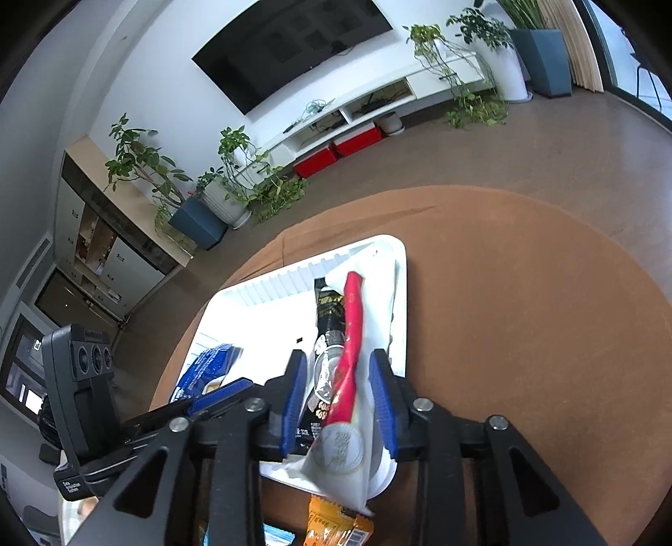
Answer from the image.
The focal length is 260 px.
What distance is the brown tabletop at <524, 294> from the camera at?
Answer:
0.6 feet.
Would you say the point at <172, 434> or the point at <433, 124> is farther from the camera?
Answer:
The point at <433, 124>.
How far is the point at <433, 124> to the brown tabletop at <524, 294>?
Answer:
6.6 feet.
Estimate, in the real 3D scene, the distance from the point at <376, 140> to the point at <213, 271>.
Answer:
5.8 feet.
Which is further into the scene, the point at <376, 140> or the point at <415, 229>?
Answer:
The point at <376, 140>.
